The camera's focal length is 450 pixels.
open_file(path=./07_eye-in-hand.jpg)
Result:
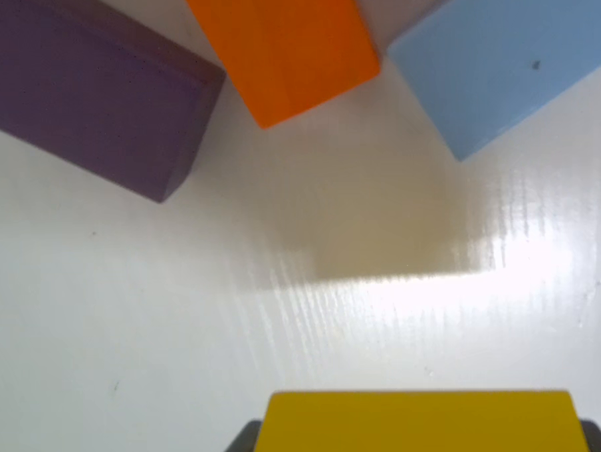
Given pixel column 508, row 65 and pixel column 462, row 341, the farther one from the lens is pixel column 462, row 341.
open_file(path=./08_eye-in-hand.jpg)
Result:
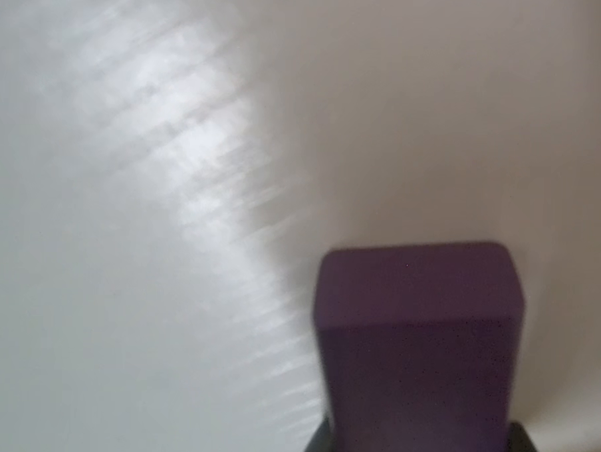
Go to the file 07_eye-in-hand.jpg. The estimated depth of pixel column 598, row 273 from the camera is 11.2 cm.
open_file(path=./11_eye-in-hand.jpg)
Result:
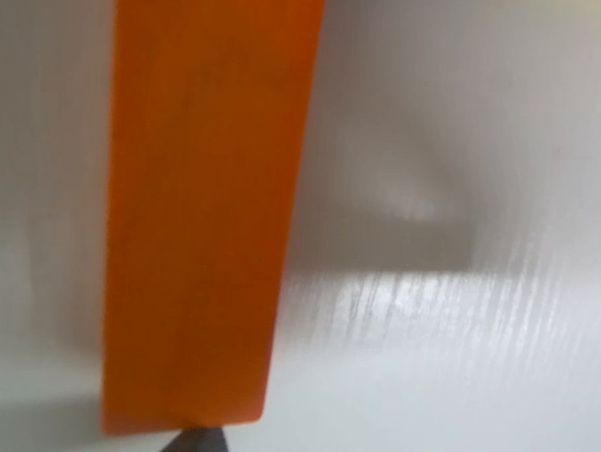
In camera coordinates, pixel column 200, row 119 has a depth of 7.7 cm.
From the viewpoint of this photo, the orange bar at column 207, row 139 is 7.9 cm away.
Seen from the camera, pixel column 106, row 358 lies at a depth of 9.1 cm.
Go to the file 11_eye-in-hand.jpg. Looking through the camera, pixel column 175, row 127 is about 7.8 cm away.
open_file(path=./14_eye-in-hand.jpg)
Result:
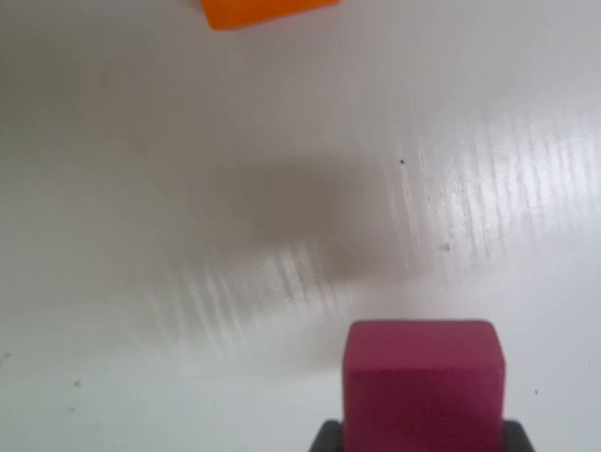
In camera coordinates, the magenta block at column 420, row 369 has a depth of 7.9 cm.
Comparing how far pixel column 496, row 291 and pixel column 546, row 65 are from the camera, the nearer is pixel column 546, row 65.
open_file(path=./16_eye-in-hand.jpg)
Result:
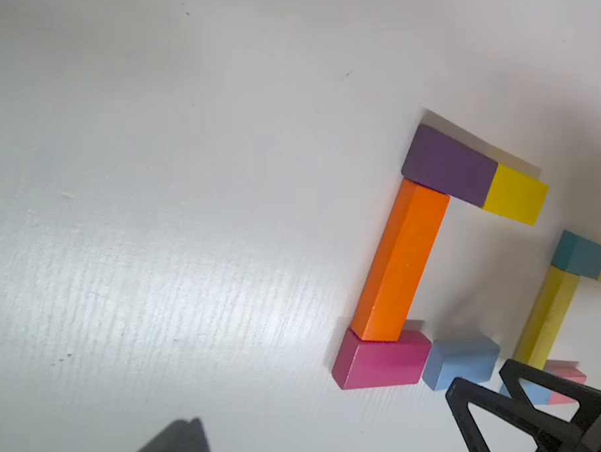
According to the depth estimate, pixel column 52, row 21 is 17.2 cm from the camera.
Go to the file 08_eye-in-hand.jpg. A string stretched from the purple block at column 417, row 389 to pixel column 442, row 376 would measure 0.4 cm.
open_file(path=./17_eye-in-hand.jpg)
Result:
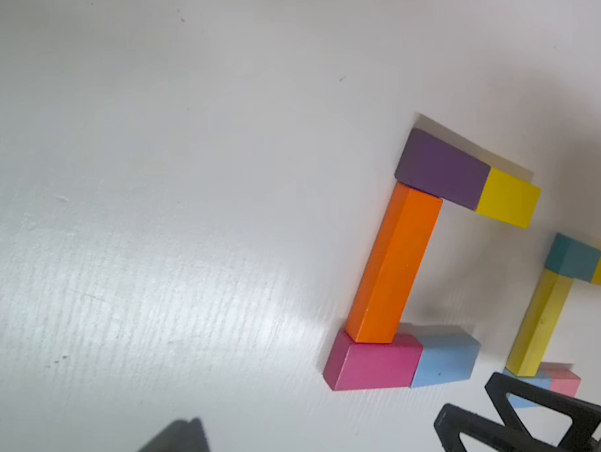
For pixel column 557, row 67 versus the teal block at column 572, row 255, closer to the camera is pixel column 557, row 67.
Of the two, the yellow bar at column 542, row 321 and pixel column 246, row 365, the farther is the yellow bar at column 542, row 321.
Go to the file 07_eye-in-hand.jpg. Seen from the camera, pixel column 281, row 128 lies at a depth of 11.0 cm.
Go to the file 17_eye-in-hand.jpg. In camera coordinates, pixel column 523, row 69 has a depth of 26.1 cm.
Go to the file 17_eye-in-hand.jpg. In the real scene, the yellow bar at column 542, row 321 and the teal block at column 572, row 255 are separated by 5.7 cm, point to point.
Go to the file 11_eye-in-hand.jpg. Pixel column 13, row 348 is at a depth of 10.3 cm.
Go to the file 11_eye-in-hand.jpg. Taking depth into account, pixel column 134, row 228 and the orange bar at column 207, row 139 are 1.8 cm apart.
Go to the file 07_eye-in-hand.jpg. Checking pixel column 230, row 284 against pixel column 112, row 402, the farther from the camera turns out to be pixel column 112, row 402.
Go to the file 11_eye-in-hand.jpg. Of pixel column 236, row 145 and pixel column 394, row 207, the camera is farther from pixel column 394, row 207.
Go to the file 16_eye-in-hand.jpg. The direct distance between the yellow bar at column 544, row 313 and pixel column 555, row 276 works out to 3.0 cm.
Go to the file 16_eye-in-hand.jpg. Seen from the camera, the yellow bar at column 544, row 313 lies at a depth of 33.6 cm.
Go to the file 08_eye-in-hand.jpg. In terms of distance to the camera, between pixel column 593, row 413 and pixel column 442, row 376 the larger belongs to pixel column 593, row 413.
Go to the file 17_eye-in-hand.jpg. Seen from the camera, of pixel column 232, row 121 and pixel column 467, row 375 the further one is pixel column 467, row 375.
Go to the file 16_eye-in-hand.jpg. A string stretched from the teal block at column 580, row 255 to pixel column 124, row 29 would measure 33.7 cm.
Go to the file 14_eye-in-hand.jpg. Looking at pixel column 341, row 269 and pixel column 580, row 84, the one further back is pixel column 341, row 269.
